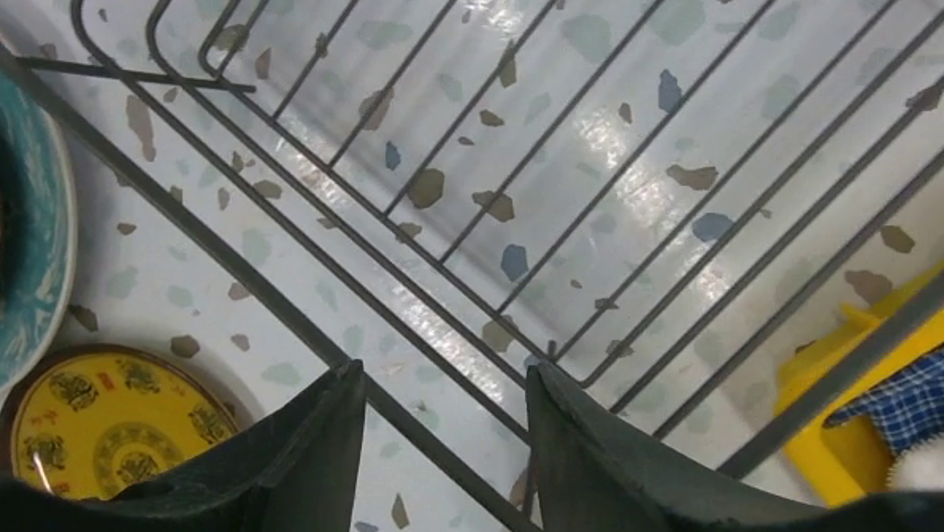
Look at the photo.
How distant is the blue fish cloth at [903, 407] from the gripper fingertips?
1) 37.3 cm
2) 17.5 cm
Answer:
2)
